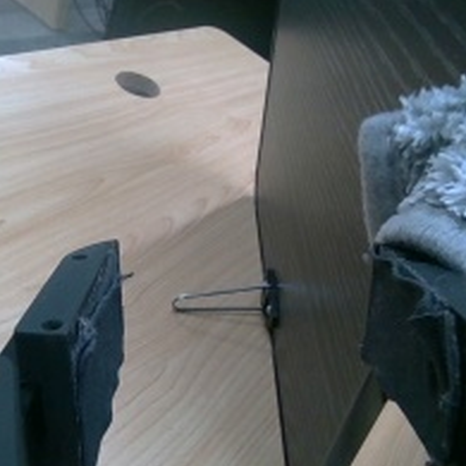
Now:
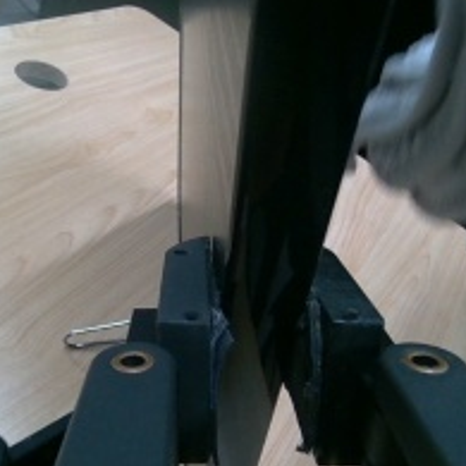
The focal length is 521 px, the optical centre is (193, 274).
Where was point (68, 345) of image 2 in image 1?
[175, 308]
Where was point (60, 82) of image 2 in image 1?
[153, 91]
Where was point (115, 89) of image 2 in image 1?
[200, 99]
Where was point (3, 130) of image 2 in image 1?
[110, 129]
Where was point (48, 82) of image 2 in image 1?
[143, 91]
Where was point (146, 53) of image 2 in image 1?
[225, 69]
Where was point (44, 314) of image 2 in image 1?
[153, 282]
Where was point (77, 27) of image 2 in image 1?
[165, 44]
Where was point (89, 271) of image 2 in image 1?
[188, 250]
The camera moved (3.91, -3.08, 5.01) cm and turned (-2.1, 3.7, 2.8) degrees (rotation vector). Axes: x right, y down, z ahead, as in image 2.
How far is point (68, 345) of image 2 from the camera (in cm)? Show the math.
In image 1: (175, 308)
Lens distortion: small
Without the rotation = (175, 308) rotated by (2.1, -3.7, -2.8) degrees = (142, 291)
Parallax in x = 142 - 68 = 74 px
Pixels from centre = 142 - 193 = -51 px
Depth = (focal length · move right - pixels from centre · move ahead) / parallax = (521 · 3.91 - (-51) · 5.01) / 74 = (2037.11 - (-255.51)) / 74 = 2292.62 / 74 = 31.0 cm
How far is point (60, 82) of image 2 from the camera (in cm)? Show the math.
In image 1: (153, 91)
Lens distortion: small
Without the rotation = (153, 91) rotated by (2.1, -3.7, -2.8) degrees = (109, 71)
Parallax in x = 109 - 60 = 49 px
Pixels from centre = 109 - 193 = -84 px
Depth = (focal length · move right - pixels from centre · move ahead) / parallax = (521 · 3.91 - (-84) · 5.01) / 49 = (2037.11 - (-420.84)) / 49 = 2457.95 / 49 = 50.2 cm
